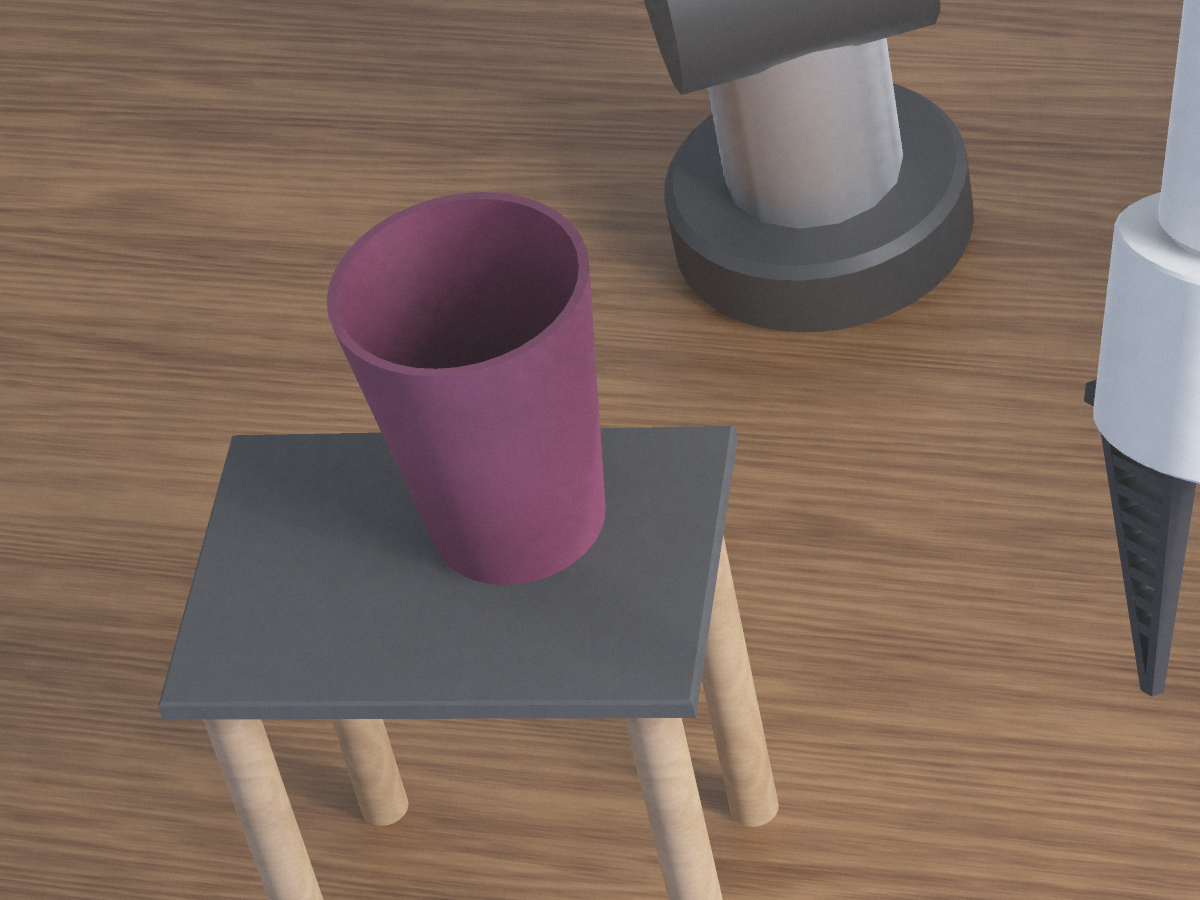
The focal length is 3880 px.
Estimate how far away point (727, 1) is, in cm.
137.3
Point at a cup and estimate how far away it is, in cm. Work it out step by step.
Position in the image: (495, 420)
Opposite edges: (419, 203), (584, 553)
Size in the image = sqrt((584 - 419)^2 + (553 - 203)^2) = 387 px
Actual size: about 11.8 cm
Distance from the camera = focal length * actual size / size in the image = 3880 * 11.8 / 387 = 118.3 cm
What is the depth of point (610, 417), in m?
1.464
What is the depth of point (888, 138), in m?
1.460
